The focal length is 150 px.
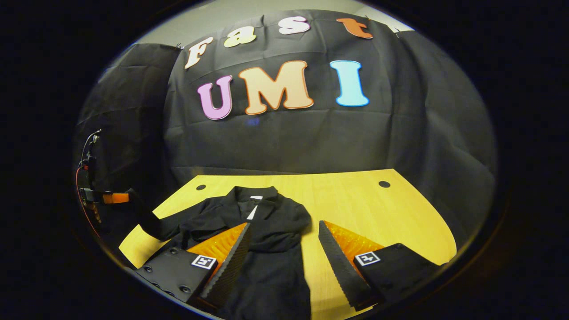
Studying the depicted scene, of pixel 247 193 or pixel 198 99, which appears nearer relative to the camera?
pixel 247 193

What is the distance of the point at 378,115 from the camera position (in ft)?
1.853

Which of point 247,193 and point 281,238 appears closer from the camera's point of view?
point 281,238

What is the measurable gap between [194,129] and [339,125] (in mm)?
975

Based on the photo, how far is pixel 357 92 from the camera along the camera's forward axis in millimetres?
549

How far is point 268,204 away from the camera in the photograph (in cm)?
46.2

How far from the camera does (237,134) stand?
2.744 ft

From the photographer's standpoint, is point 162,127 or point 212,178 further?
point 162,127

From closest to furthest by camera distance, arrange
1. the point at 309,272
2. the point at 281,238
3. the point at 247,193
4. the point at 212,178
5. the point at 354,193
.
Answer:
the point at 309,272 → the point at 281,238 → the point at 354,193 → the point at 247,193 → the point at 212,178

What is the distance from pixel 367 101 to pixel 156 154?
5.108 feet

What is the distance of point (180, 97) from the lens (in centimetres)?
80.5

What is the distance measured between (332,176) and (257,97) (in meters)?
0.616

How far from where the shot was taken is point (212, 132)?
0.875 meters

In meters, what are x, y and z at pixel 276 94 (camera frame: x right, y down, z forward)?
(-0.026, -0.477, 0.675)

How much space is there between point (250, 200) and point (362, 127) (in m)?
0.648

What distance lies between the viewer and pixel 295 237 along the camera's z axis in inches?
12.93

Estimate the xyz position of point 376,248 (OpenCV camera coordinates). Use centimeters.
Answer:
(7.3, 6.5, 8.1)

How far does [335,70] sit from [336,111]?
0.259 m

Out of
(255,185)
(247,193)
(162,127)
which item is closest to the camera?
(247,193)

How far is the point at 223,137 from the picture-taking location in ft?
2.849

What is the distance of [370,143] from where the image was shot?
25.29 inches

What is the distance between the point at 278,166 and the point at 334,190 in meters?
0.410

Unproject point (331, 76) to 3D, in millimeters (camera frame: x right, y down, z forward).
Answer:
(253, -555, 550)
